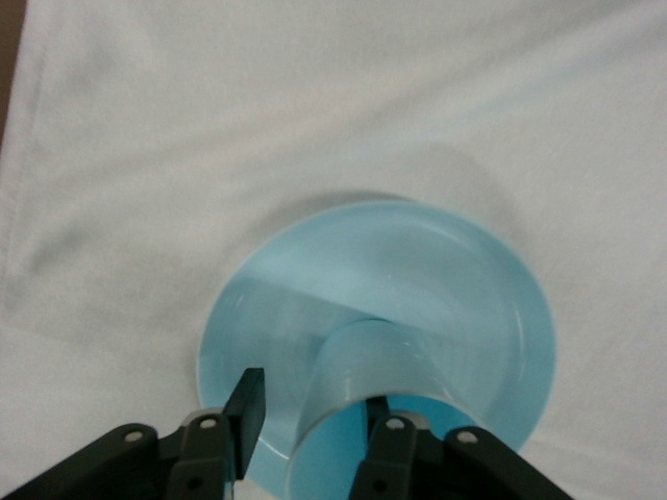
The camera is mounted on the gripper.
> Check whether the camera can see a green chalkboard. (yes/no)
no
> Can you see the cup? (yes/no)
yes
